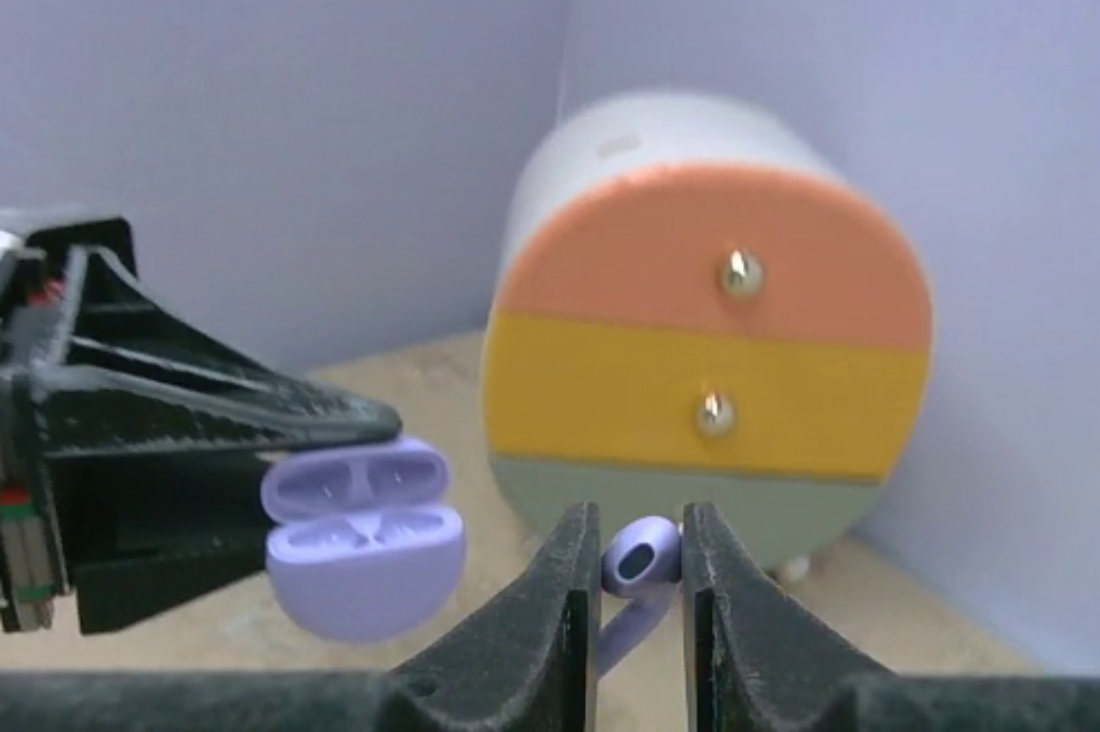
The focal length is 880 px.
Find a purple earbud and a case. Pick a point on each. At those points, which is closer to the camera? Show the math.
Purple earbud: pixel (640, 557), depth: about 14.4 cm
Case: pixel (361, 532), depth: about 22.2 cm
Compare the depths: 14.4 < 22.2
Closer to the camera: purple earbud
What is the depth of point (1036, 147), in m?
0.473
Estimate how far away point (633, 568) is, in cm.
14.3
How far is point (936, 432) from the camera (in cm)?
56.8
